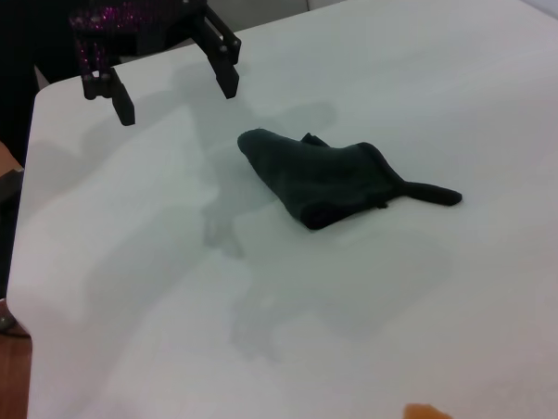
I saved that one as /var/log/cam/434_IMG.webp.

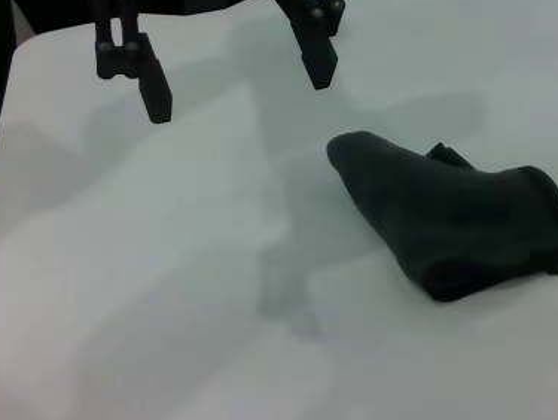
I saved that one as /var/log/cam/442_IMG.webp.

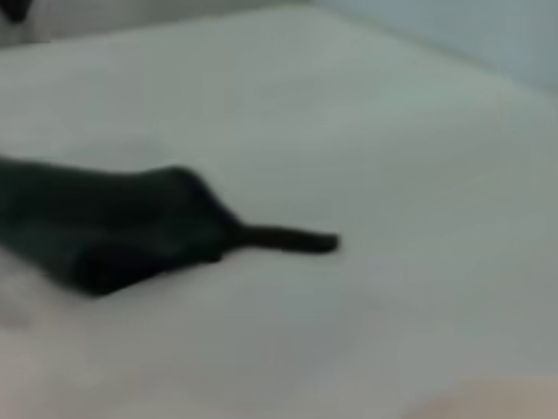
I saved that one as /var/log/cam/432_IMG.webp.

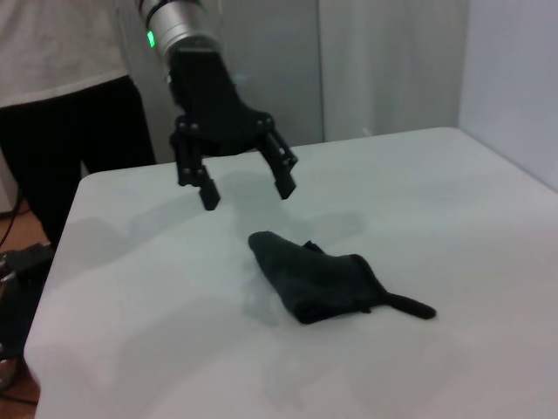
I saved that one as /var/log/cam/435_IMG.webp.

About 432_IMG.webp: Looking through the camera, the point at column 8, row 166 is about 0.518 meters away.
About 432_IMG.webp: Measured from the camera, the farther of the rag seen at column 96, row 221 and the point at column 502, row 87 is the point at column 502, row 87.
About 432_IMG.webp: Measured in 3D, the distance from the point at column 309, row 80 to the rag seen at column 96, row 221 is 0.276 meters.
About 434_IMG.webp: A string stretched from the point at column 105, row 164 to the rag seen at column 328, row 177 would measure 0.231 meters.
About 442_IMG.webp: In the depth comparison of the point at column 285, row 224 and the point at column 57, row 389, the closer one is the point at column 57, row 389.
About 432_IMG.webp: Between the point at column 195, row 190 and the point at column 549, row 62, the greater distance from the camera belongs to the point at column 549, row 62.
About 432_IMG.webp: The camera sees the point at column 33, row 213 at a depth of 0.503 meters.
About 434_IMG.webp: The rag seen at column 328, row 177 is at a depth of 0.441 meters.
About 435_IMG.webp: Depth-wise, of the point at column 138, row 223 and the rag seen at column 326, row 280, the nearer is the rag seen at column 326, row 280.
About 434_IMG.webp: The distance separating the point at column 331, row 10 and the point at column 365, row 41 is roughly 0.102 meters.
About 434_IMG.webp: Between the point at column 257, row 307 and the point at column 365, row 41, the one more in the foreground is the point at column 257, row 307.
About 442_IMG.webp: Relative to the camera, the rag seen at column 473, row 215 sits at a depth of 0.437 meters.
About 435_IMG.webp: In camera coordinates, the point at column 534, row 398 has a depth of 0.379 meters.
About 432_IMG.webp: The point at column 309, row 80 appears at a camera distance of 0.738 meters.
